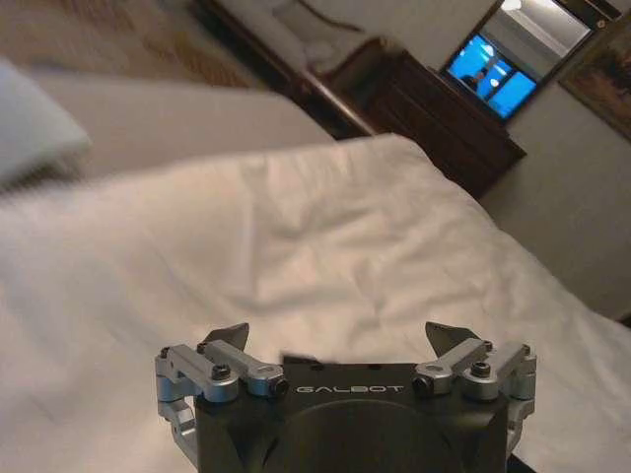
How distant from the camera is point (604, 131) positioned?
2.855 m

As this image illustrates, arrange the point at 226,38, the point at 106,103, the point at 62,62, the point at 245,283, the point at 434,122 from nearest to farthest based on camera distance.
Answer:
the point at 245,283, the point at 106,103, the point at 62,62, the point at 434,122, the point at 226,38

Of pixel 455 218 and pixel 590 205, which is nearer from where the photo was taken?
pixel 455 218

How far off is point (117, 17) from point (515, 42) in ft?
8.867

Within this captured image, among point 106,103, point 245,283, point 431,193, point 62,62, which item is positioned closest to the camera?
point 245,283

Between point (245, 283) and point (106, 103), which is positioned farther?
point (106, 103)

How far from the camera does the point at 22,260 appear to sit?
0.235m

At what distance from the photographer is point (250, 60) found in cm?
326.0

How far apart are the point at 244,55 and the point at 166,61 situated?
116.8 centimetres

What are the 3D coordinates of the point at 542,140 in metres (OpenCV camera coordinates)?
(1.737, -0.798, 3.010)

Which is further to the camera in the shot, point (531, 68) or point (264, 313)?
point (531, 68)

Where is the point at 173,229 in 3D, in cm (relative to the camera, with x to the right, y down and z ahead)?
(-12.5, -1.2, 33.4)

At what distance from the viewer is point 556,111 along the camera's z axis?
2.925 meters

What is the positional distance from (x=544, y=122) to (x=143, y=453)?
3460mm

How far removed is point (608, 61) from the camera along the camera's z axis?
272.8 cm

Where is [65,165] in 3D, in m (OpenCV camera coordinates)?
(-0.382, -0.118, 0.581)

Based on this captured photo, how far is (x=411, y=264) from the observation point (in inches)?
26.69

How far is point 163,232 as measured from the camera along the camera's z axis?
1.062 ft

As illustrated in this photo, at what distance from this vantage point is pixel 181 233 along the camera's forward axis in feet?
1.117

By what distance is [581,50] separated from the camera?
9.041ft

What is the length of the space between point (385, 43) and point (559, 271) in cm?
230.8

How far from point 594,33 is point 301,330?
338.3 cm

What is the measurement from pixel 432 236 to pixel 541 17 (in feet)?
9.339
